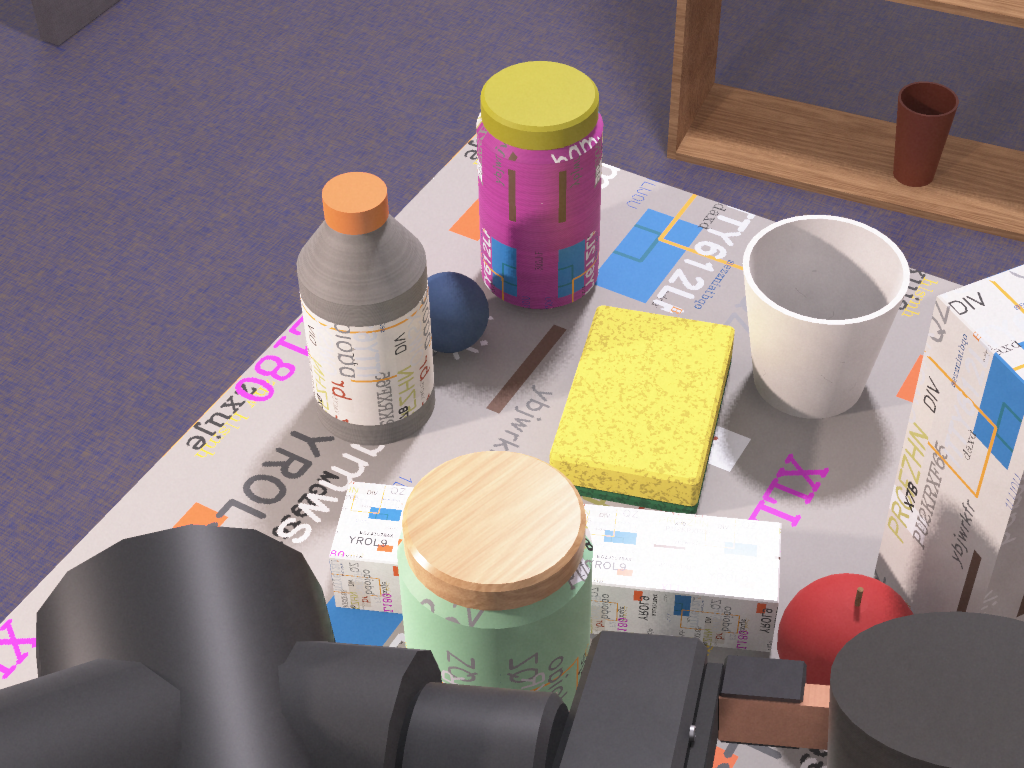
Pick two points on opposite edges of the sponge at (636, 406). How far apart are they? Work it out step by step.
Real span ≈ 7.5 cm
Opposite edges: (570, 391), (716, 425)
Span in pixels = sqrt((716 - 570)^2 + (425 - 391)^2) = 150 px
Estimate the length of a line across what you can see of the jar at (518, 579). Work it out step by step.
Real span ≈ 7.2 cm
Opposite edges: (399, 576), (591, 582)
Span in pixels = sqrt((591 - 399)^2 + (582 - 576)^2) = 192 px
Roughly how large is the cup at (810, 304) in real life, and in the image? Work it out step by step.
Real span ≈ 10.1 cm
Opposite edges: (768, 402), (848, 219)
Span in pixels = sqrt((848 - 768)^2 + (402 - 219)^2) = 200 px
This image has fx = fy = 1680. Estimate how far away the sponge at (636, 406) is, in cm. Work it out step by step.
Distance = focal length * real span / span in pixels = 1680 * 7.5 / 150 = 84.0 cm
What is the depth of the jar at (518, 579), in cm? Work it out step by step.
Distance = focal length * real span / span in pixels = 1680 * 7.2 / 192 = 63.0 cm
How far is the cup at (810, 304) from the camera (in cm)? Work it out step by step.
Distance = focal length * real span / span in pixels = 1680 * 10.1 / 200 = 84.8 cm
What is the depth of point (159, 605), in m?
0.518
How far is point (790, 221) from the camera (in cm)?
85.0
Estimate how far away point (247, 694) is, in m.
0.499
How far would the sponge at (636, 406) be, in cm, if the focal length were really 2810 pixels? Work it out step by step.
Distance = focal length * real span / span in pixels = 2810 * 7.5 / 150 = 140.5 cm
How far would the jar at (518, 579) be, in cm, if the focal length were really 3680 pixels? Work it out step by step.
Distance = focal length * real span / span in pixels = 3680 * 7.2 / 192 = 138.0 cm
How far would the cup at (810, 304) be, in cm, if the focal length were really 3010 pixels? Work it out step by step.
Distance = focal length * real span / span in pixels = 3010 * 10.1 / 200 = 152.0 cm
